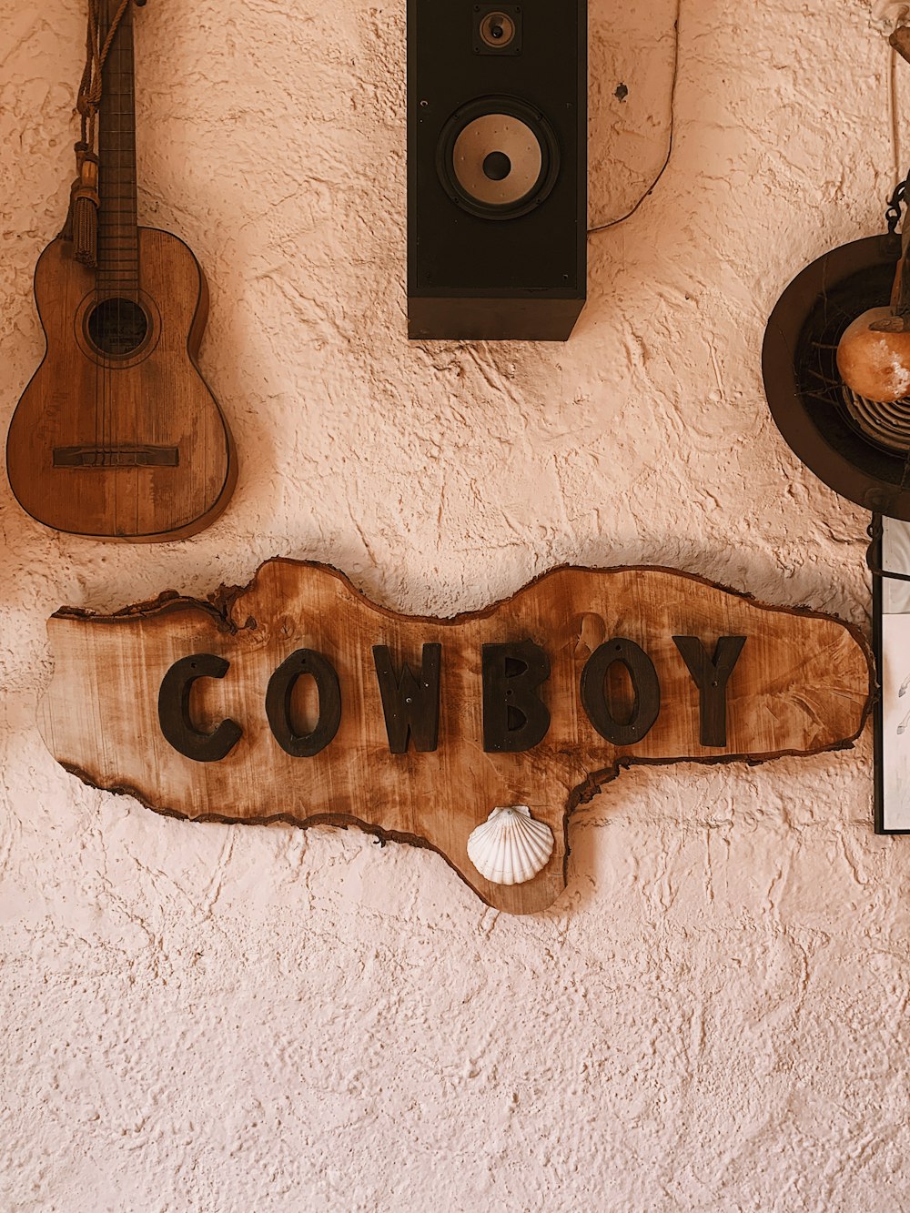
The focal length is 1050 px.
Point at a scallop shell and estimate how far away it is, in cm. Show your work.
Pixel: (510, 845)
Endpoints: (470, 859), (552, 833)
Apparent size = sqrt((552 - 470)**2 + (859 - 833)**2) = 86 px
True size ~ 13.1 cm
Depth = focal length * true size / apparent size = 1050 * 13.1 / 86 = 159.9 cm
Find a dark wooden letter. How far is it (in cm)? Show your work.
Pixel: (513, 696)
Endpoints: (511, 753), (519, 641)
Apparent size = sqrt((519 - 511)**2 + (753 - 641)**2) = 112 px
True size ~ 16.8 cm
Depth = focal length * true size / apparent size = 1050 * 16.8 / 112 = 157.5 cm
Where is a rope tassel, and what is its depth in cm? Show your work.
Pixel: (86, 212)
Endpoints: (85, 265), (87, 152)
Apparent size = sqrt((87 - 85)**2 + (265 - 152)**2) = 113 px
True size ~ 16.6 cm
Depth = focal length * true size / apparent size = 1050 * 16.6 / 113 = 154.2 cm
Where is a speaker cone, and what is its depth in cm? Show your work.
Pixel: (498, 157)
Endpoints: (453, 114), (542, 200)
Apparent size = sqrt((542 - 453)**2 + (200 - 114)**2) = 124 px
True size ~ 17.3 cm
Depth = focal length * true size / apparent size = 1050 * 17.3 / 124 = 146.5 cm
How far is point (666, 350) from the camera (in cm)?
168.0
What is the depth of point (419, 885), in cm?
167.8
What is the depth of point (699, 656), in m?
1.571
